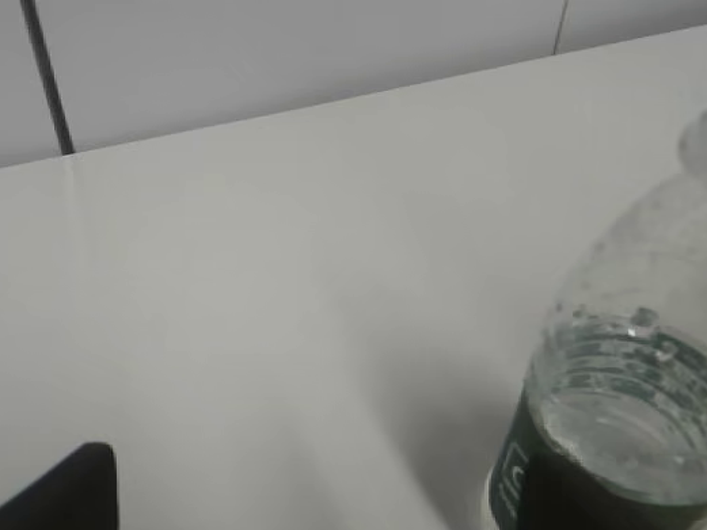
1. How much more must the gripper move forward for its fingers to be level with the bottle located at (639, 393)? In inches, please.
1.4 inches
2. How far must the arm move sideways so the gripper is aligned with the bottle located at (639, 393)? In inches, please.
2.9 inches to the right
